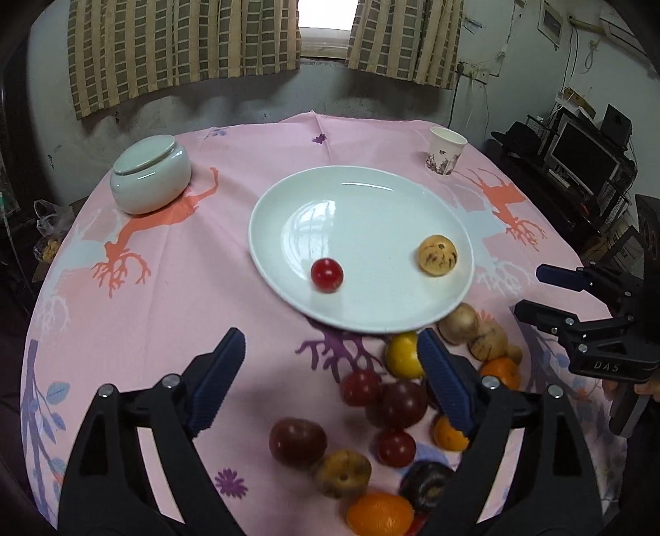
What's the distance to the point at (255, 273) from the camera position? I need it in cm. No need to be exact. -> about 24 cm
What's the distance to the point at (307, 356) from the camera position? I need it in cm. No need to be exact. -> about 21 cm
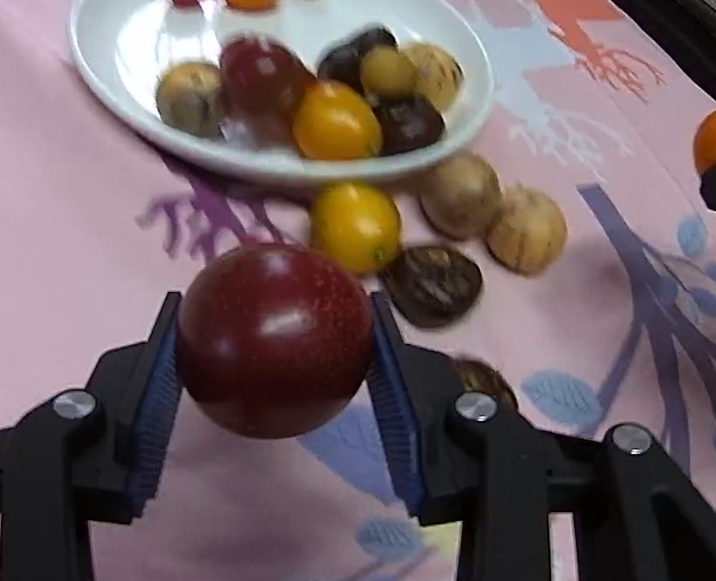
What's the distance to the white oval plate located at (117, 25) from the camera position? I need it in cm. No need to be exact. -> about 27 cm
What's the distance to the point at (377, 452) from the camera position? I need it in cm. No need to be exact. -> about 20 cm
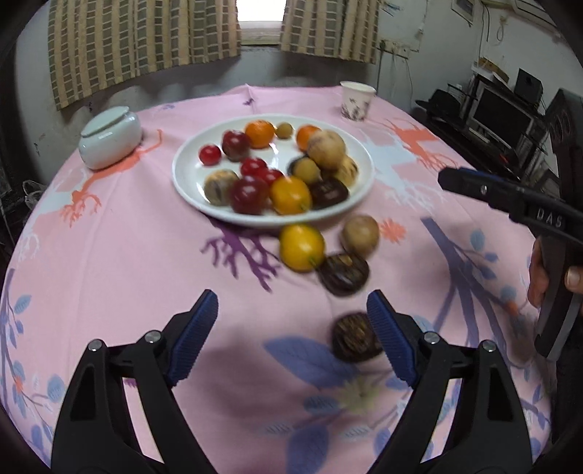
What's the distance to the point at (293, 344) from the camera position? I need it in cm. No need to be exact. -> about 15 cm
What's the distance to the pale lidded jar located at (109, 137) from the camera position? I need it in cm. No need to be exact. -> about 26 cm
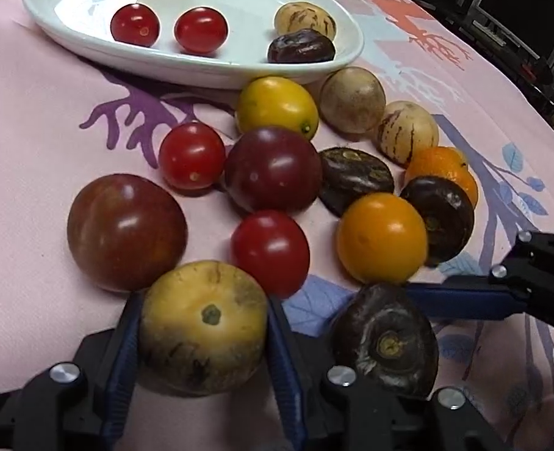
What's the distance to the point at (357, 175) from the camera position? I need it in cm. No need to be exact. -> about 17 cm
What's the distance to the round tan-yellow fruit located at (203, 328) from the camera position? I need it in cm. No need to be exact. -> about 10 cm
